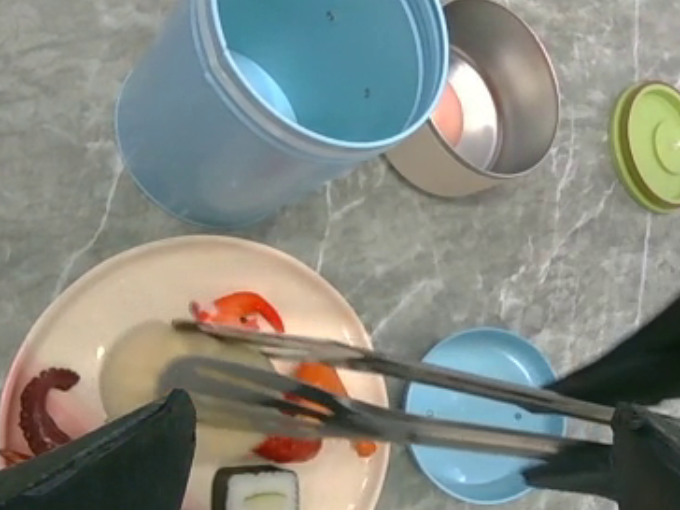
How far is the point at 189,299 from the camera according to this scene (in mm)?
404

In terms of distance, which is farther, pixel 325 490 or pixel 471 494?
pixel 471 494

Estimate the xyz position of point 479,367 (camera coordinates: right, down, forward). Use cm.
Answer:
(9.3, 7.5, 48.0)

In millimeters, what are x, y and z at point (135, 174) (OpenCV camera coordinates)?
(-107, -41, 407)

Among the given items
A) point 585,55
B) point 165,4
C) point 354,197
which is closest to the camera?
point 165,4

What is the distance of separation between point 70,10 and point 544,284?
35.2 centimetres

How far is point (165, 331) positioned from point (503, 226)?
0.841 feet

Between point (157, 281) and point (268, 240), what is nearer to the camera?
point (157, 281)

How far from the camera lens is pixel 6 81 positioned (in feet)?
1.281

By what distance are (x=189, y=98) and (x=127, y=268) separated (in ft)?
0.376

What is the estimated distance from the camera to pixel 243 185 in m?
0.352

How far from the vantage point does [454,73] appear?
1.705 ft

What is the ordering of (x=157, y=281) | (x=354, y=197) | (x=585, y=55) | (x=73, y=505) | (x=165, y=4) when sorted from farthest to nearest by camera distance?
(x=585, y=55) → (x=354, y=197) → (x=165, y=4) → (x=157, y=281) → (x=73, y=505)

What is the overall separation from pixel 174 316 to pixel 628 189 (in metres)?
0.396

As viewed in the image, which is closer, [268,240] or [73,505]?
[73,505]

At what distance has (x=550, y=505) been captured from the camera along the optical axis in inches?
19.93

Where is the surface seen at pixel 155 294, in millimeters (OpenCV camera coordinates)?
(-95, 21, 396)

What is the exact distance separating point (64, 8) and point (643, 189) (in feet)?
1.448

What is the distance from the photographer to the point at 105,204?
0.402 metres

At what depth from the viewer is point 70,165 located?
39.7 centimetres

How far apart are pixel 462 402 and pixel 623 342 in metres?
0.230

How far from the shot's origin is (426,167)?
1.524ft

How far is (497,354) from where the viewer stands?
483 millimetres
